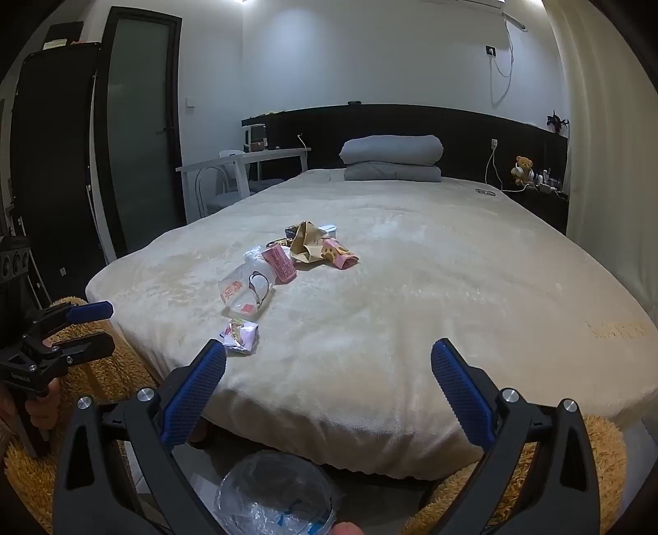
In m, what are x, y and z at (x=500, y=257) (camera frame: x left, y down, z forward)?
(-0.406, -0.037, 0.487)

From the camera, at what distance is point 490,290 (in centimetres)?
38.0

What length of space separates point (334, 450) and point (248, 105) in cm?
267.2

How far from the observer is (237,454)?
55.0cm

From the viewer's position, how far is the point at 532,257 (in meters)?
0.486

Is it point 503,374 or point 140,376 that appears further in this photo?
point 140,376

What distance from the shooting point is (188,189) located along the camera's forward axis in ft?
4.874

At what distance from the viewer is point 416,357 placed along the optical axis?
0.279m

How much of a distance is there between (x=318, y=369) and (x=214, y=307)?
217 mm

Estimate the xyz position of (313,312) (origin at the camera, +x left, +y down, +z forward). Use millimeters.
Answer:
(18, 57, 364)

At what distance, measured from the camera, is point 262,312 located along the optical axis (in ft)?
1.234

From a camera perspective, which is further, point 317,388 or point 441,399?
point 317,388

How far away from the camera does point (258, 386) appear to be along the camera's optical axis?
0.887ft

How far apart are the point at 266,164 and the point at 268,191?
3.686 ft

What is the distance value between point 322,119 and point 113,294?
202.4cm

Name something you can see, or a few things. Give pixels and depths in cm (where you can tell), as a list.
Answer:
- wrapper (241, 336): 30.7 cm
- orange shaggy rug (514, 494)
- clear bag (247, 290)
- pink carton (281, 264): 41.7 cm

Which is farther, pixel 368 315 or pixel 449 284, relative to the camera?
pixel 449 284

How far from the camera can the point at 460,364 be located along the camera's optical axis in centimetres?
8.6
